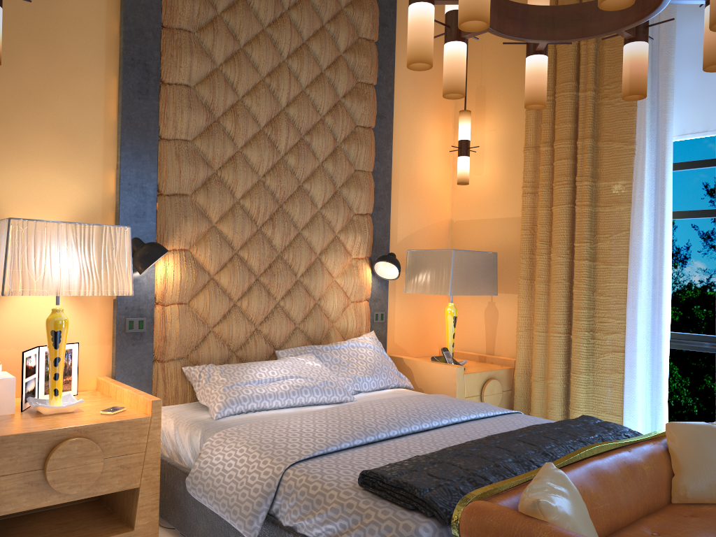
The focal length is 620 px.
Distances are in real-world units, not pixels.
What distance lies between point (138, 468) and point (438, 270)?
2218 millimetres

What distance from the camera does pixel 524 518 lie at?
165 centimetres

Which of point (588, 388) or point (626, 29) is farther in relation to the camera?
point (588, 388)

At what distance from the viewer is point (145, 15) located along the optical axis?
319 centimetres

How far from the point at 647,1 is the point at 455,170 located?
2778mm

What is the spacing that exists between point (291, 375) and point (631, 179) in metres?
2.27

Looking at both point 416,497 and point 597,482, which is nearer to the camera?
point 416,497

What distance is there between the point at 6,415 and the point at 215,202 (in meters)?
1.48

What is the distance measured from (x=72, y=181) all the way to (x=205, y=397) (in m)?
1.25

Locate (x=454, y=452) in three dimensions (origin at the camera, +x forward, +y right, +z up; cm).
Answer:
(228, 36, -63)

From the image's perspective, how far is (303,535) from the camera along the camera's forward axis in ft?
7.06

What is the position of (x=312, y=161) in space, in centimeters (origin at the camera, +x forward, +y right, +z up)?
(386, -28, 75)

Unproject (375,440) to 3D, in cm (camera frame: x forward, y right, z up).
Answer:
(262, 8, -67)

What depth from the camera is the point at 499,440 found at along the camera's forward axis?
2.44 metres

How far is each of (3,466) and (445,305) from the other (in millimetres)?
3310

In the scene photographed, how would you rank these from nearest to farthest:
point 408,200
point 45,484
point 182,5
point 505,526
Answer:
point 505,526 → point 45,484 → point 182,5 → point 408,200

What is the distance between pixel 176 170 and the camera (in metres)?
3.27

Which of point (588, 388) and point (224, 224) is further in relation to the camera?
point (588, 388)

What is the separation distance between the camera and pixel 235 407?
119 inches

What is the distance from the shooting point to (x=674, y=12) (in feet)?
11.6

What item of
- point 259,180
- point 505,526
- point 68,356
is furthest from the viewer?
point 259,180

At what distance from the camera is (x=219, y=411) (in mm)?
2974

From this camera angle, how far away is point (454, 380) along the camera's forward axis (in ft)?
12.8
